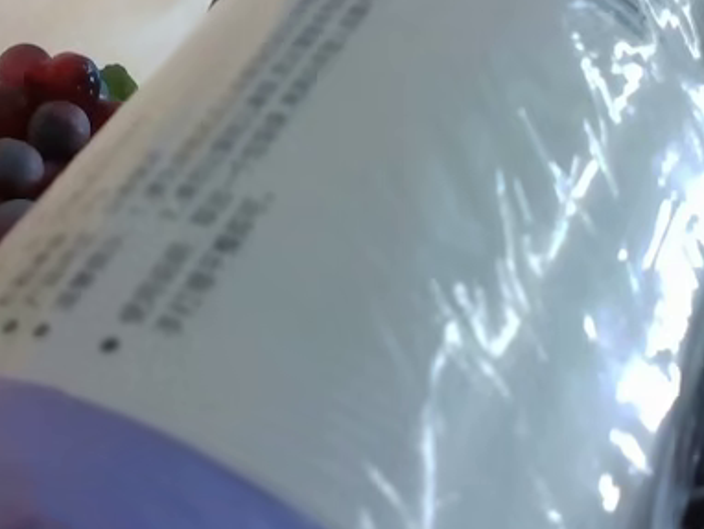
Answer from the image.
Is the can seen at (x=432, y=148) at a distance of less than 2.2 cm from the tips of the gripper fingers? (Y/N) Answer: N.
